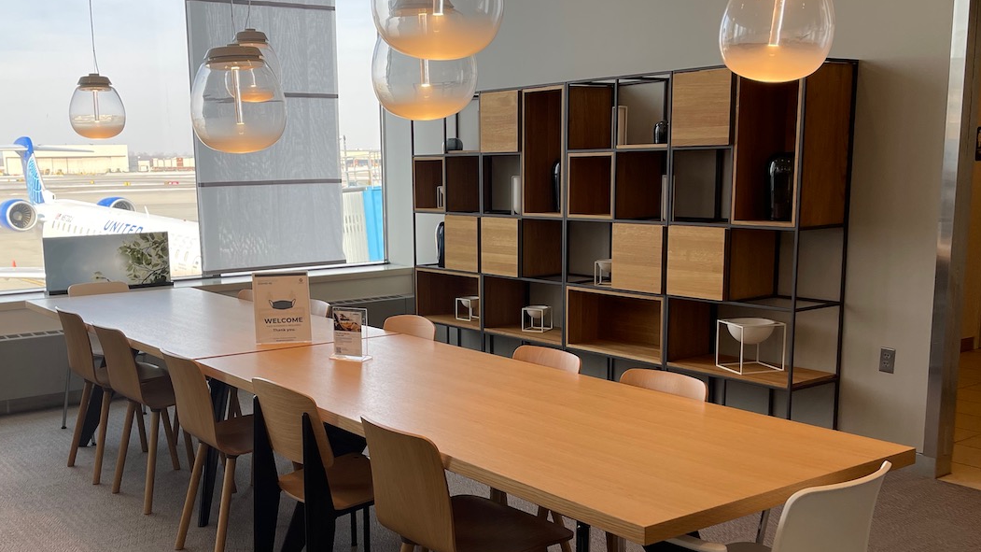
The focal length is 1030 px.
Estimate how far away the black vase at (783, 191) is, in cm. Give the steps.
Edge pixels: (782, 152), (778, 220)
Actual size ≈ 32.0 cm
Size in the image = √((782 - 778)² + (220 - 152)²) = 68 px
Depth = focal length · actual size / size in the image = 1030 · 32.0 / 68 = 484.7 cm
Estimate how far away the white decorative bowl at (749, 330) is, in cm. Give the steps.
Edge pixels: (721, 321), (778, 322)
Actual size ≈ 27.3 cm
Size in the image = √((778 - 721)² + (322 - 321)²) = 57 px
Depth = focal length · actual size / size in the image = 1030 · 27.3 / 57 = 493.3 cm
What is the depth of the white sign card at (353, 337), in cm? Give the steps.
Edge pixels: (350, 307), (350, 360)
Actual size ≈ 20.0 cm
Size in the image = 360 - 307 = 53 px
Depth = focal length · actual size / size in the image = 1030 · 20.0 / 53 = 388.7 cm
